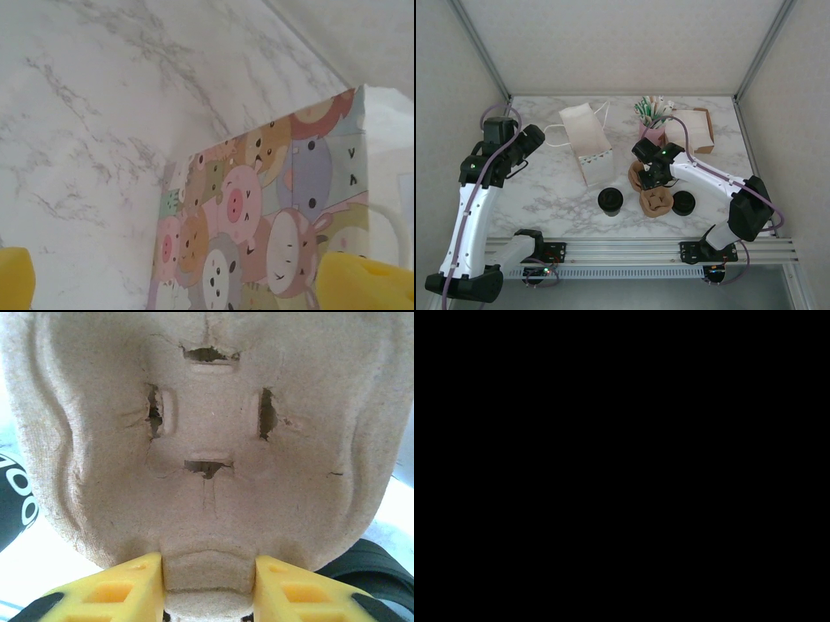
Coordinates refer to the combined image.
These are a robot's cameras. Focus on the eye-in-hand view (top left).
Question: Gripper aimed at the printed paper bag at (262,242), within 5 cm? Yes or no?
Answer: No

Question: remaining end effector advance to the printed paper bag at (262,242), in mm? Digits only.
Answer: 112

